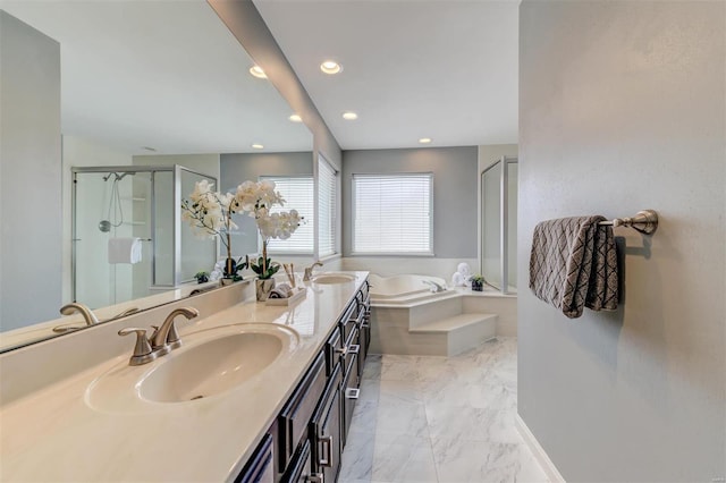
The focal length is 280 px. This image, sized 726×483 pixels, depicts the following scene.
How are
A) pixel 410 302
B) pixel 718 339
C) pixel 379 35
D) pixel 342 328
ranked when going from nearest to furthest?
pixel 718 339 → pixel 342 328 → pixel 379 35 → pixel 410 302

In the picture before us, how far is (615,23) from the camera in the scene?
3.14 feet

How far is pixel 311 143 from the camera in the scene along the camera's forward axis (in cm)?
253

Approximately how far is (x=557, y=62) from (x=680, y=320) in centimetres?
115

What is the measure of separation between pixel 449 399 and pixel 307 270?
1476mm

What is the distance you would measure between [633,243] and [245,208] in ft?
5.32

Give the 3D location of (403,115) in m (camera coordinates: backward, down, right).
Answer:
(-2.99, -1.35, 0.43)

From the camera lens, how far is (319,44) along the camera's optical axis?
1.87 meters

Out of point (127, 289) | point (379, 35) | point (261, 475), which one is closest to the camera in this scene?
point (261, 475)

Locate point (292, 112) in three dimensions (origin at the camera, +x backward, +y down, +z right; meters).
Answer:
(-2.09, -0.96, -0.53)

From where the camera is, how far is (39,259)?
688mm

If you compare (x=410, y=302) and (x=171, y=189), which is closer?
(x=171, y=189)

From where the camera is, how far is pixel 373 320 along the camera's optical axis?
2.90 metres

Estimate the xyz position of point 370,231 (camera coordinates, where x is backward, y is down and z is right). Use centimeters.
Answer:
(-428, -15, 11)

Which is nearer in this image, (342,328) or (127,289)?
(127,289)

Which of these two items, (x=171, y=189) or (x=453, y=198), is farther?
(x=453, y=198)

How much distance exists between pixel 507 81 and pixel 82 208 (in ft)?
9.14

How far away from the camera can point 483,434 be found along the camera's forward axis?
1.70 metres

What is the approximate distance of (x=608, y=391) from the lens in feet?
3.35

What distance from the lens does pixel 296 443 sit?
28.9 inches

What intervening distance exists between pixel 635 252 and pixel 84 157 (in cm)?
167

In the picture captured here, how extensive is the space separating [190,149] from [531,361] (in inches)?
79.3

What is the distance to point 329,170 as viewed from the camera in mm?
3525
